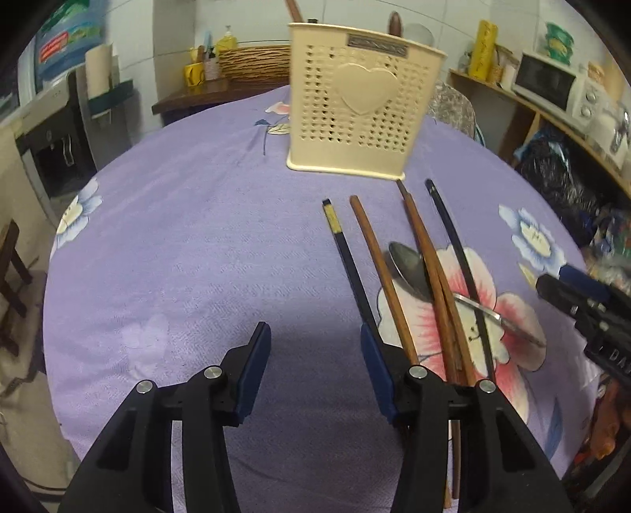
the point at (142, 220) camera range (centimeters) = 17.9
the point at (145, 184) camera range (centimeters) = 21.2
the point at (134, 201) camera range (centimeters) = 19.4
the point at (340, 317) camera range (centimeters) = 14.3
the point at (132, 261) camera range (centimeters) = 15.1
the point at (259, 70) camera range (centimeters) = 56.1
